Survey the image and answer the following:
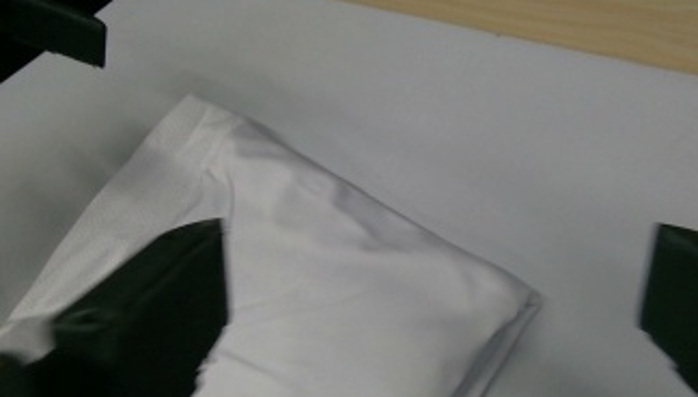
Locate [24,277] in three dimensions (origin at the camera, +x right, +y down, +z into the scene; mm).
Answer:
(-184, 45, 281)

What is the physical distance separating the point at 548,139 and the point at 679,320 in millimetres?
155

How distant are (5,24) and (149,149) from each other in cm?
8.4

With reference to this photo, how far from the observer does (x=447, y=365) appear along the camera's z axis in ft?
0.550

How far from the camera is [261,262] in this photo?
0.739 ft

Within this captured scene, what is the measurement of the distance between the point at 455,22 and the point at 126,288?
0.315 metres

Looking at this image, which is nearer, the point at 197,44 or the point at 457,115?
the point at 457,115

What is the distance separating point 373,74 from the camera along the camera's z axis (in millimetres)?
289

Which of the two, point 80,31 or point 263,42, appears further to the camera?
point 263,42

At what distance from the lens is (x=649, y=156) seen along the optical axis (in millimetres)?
192

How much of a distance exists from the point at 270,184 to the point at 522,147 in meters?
0.127

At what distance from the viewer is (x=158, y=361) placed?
0.224 feet

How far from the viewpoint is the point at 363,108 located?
27.3 cm

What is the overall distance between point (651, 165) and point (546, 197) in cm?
4.6

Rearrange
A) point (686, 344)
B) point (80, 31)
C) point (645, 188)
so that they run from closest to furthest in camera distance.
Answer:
point (686, 344)
point (645, 188)
point (80, 31)

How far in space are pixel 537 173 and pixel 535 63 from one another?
0.259 feet

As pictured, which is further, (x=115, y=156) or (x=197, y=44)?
(x=197, y=44)

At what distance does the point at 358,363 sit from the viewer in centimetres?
18.0

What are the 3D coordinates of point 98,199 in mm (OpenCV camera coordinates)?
(-152, 1, 297)

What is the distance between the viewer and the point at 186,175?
26.0cm

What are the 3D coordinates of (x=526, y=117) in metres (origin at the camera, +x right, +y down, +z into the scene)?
(0.089, -0.041, 0.229)

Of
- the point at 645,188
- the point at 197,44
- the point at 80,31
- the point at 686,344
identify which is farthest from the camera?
the point at 197,44

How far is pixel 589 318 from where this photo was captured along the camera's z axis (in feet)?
0.527
